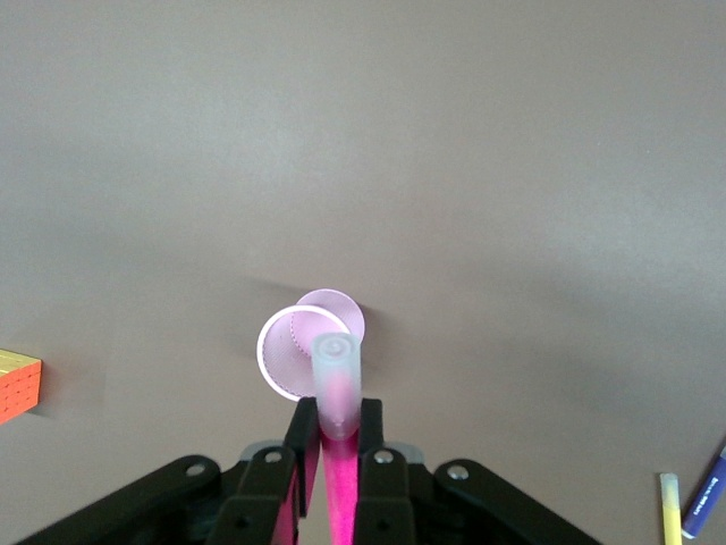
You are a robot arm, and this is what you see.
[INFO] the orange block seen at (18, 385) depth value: 20 inches.
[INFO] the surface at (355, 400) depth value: 6 inches.
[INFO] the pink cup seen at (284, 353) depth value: 18 inches.
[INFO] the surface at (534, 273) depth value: 18 inches.
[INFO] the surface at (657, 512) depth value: 19 inches.
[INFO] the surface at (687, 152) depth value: 17 inches.
